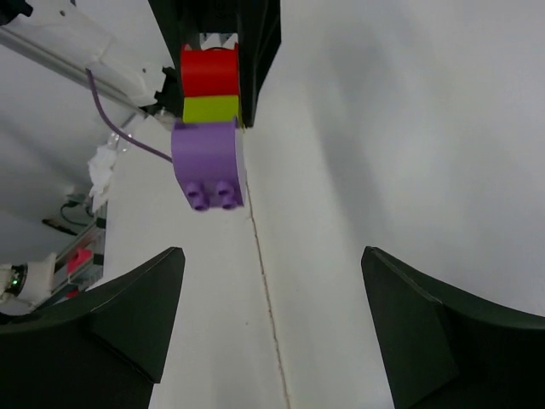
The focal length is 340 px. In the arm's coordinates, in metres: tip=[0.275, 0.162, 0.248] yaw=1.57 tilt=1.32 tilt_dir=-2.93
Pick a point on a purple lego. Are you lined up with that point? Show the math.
Purple lego: at (209, 161)
Where the gripper would land, going straight down: (438, 305)
Gap right in the image ≈ -0.024 m
Gap up in the image ≈ 0.048 m
Image right, in the arm's axes = (cos(yaw), sin(yaw)) = (cos(1.57), sin(1.57)) = (0.001, 1.000)
Image up, in the arm's axes = (-sin(yaw), cos(yaw)) = (-1.000, 0.001)
Move = gap right · image right + gap up · image up = -0.024 · (0.001, 1.000) + 0.048 · (-1.000, 0.001) = (-0.048, -0.024) m
Goal = tip + move = (0.275, 0.162) + (-0.048, -0.024) = (0.227, 0.138) m
Distance to move = √((-0.048)² + (-0.024)²) = 0.054 m
Lined up (within 0.02 m)? 0.054 ≥ 0.02, so no
